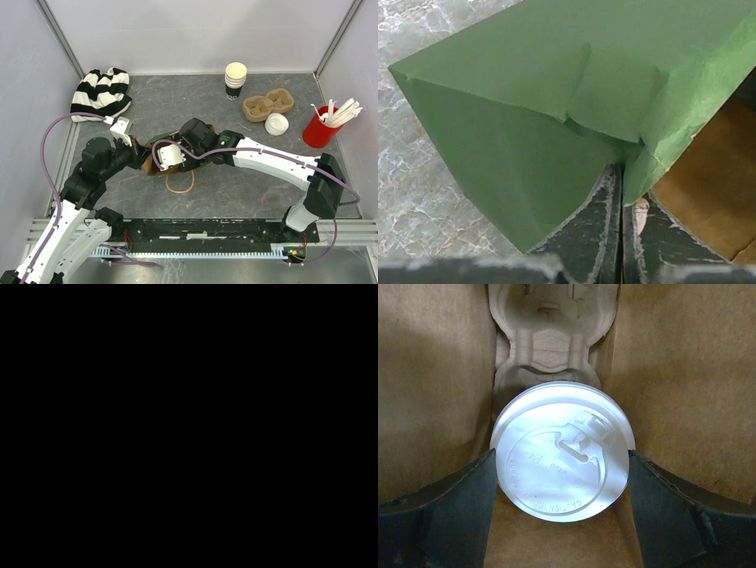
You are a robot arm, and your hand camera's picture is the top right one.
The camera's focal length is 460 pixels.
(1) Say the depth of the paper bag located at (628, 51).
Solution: Around 15.5 centimetres.
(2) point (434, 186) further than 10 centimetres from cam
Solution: Yes
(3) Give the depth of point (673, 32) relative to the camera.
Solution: Looks like 15.0 centimetres.
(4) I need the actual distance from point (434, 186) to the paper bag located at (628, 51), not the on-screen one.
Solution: Somewhere around 24.5 centimetres.
